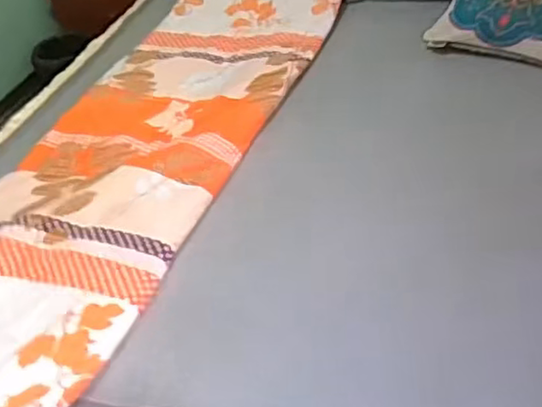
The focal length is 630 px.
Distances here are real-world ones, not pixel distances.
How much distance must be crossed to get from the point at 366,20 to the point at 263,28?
30.3cm

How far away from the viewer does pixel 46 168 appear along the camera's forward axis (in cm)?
150.3

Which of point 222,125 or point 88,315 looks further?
point 222,125

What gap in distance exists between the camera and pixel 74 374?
1063mm

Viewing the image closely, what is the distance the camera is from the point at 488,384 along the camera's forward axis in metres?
1.015

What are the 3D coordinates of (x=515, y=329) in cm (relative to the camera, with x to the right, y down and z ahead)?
(41.5, 21.3, 103.8)

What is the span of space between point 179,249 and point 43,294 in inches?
10.12

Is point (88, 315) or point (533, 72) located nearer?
point (88, 315)

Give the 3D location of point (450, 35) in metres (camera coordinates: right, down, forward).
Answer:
(0.470, -0.436, 1.593)

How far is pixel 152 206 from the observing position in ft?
4.361

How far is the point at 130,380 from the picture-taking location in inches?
42.49

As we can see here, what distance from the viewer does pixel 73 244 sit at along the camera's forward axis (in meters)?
1.269

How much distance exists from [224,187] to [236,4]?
84.8 cm

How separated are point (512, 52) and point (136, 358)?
1.142m

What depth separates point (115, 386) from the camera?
106.6cm

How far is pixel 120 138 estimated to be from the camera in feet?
5.053

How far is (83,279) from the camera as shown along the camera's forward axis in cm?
120.9

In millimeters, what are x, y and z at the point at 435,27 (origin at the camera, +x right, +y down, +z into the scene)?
(439, -466, 1628)

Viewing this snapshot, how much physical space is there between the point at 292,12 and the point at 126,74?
0.522 metres

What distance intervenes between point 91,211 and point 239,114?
1.398 feet
